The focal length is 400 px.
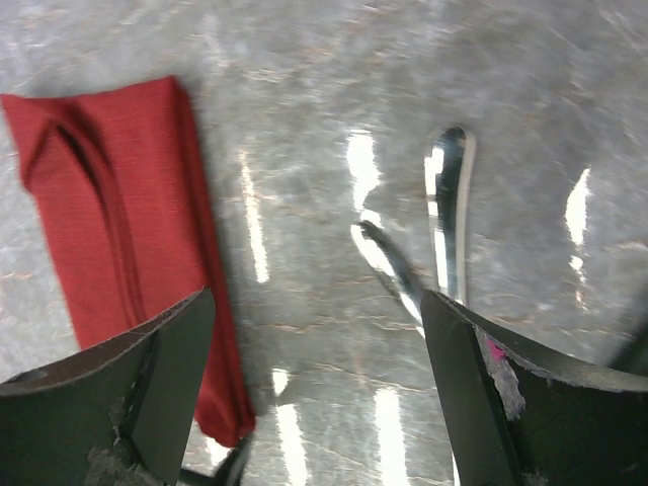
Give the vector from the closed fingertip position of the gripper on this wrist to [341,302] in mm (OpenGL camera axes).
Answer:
(13, -13, -82)

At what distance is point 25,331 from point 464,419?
0.48m

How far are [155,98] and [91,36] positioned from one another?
0.07 m

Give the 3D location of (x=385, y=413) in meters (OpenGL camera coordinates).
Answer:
(0.039, -0.104, -0.242)

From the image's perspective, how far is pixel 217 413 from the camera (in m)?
0.28

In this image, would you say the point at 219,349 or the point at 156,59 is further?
the point at 219,349

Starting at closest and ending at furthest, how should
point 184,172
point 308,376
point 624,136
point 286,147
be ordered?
point 624,136, point 286,147, point 184,172, point 308,376

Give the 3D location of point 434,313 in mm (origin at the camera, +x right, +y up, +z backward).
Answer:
(38, -23, -132)

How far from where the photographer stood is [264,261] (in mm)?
247

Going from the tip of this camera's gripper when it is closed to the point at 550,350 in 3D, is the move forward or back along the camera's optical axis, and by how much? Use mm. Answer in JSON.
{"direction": "back", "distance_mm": 60}

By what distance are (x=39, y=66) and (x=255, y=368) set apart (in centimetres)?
26.6

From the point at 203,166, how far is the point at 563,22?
0.19 m

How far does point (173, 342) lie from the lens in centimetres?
10.9

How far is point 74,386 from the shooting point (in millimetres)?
67

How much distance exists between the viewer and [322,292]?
23.5cm

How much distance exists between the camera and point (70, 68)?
269 millimetres

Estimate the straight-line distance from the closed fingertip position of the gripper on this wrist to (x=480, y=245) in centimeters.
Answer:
8.7

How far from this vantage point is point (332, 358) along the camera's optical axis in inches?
9.73

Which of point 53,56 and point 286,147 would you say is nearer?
point 286,147

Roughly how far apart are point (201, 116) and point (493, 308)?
0.19m

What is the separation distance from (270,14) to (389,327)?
0.574ft

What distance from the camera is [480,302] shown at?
0.636 feet

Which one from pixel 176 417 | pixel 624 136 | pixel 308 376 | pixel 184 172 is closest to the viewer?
pixel 176 417

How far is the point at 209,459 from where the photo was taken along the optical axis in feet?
1.14

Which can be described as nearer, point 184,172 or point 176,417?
point 176,417

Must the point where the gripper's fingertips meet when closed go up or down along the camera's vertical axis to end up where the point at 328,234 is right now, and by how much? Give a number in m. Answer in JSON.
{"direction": "up", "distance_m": 0.026}

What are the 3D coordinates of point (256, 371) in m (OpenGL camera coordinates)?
(-0.047, -0.090, -0.282)
